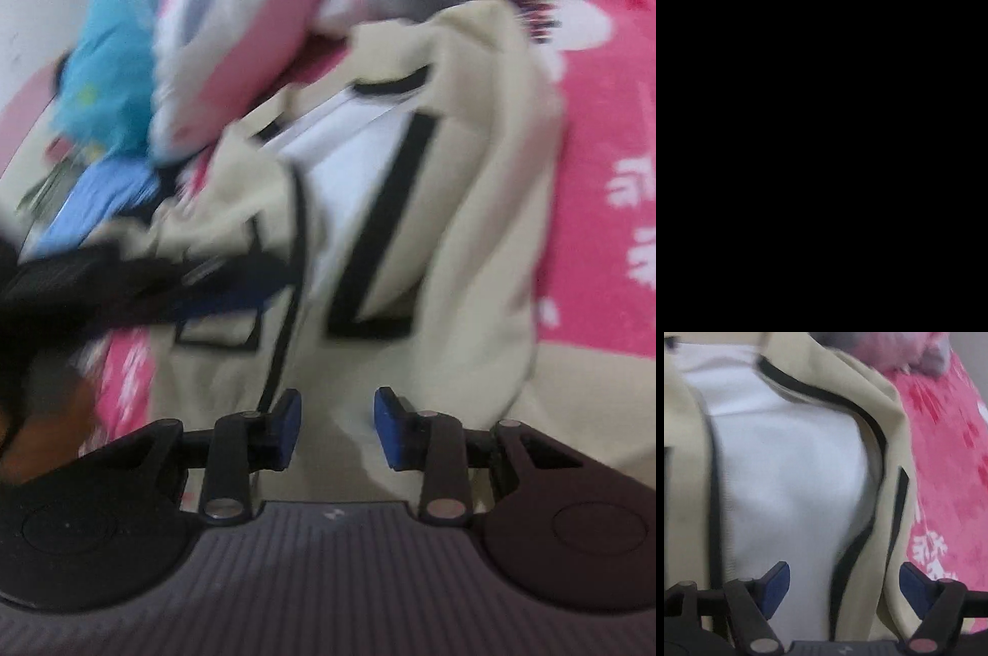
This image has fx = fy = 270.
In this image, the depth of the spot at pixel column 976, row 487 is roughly 44.5 cm.
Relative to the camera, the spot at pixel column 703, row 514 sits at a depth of 18.5 cm.
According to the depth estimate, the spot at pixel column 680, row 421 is 18.9 cm from the camera.
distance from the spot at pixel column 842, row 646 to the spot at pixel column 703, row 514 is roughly 15.8 cm
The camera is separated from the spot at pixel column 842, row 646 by 6.0 cm.
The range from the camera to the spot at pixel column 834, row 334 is 35.7 cm.
